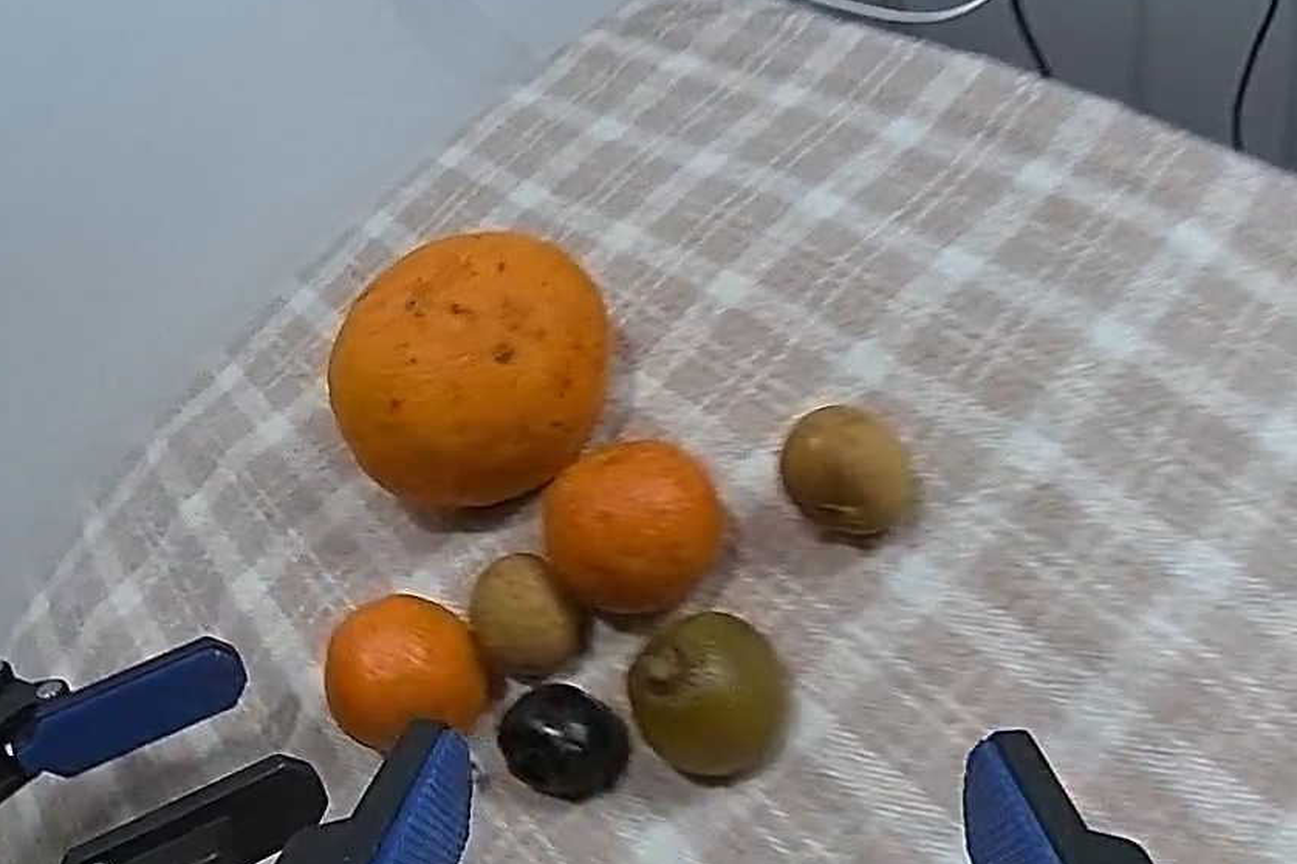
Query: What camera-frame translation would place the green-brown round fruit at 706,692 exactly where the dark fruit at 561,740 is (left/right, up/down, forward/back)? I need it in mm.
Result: left by 30 mm, down by 13 mm, forward by 13 mm
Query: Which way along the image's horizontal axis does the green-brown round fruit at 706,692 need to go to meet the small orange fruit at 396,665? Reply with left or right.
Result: left
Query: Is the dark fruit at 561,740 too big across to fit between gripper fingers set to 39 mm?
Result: no
